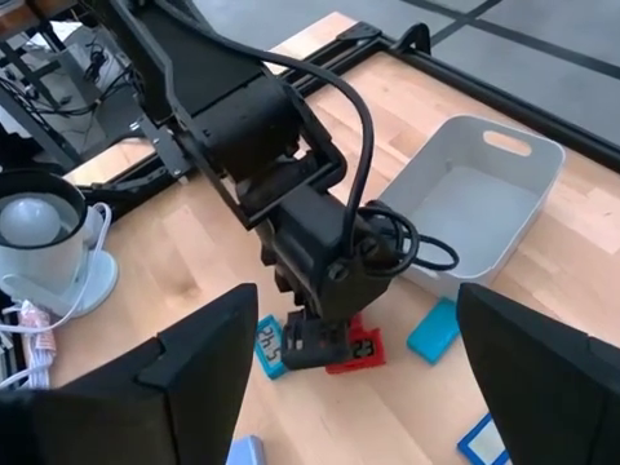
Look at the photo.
(1) Relative to the camera, is point x=326, y=20 nearer than point x=392, y=368? Answer yes or no.
Solution: no
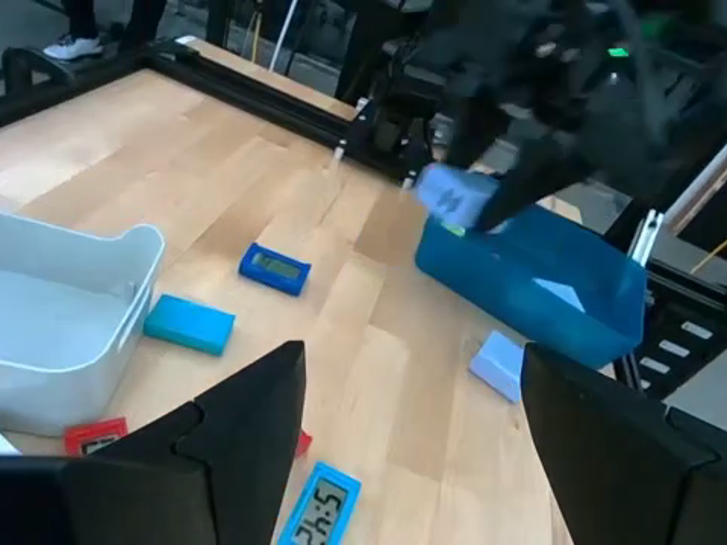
(2) Relative to the camera, is point x=402, y=135 nearer than point x=131, y=368? Answer yes or no.
Solution: no
